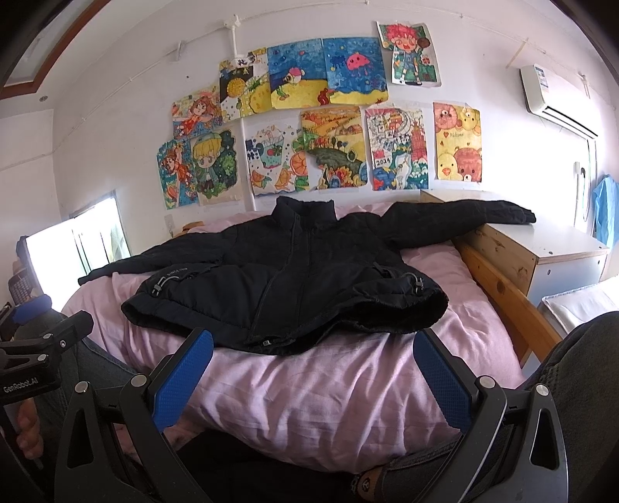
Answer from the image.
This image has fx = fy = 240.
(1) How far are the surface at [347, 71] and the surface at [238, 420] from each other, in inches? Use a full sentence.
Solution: Between the surface at [347, 71] and the surface at [238, 420], the distance is 44.4in.
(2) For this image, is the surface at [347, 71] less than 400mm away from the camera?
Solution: nope
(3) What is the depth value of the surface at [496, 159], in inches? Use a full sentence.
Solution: The surface at [496, 159] is at a depth of 31.9in.
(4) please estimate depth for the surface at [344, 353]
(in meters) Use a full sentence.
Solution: The distance from the camera to the surface at [344, 353] is 0.290m.
